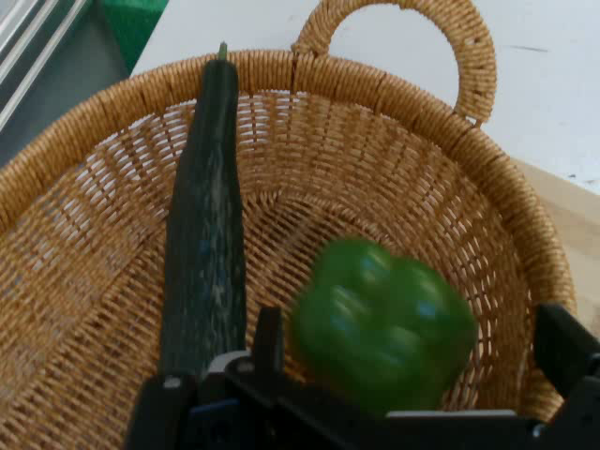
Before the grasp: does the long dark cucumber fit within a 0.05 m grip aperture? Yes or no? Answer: Yes
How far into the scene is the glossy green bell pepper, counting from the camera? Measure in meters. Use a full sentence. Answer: The glossy green bell pepper is at a depth of 0.230 m.
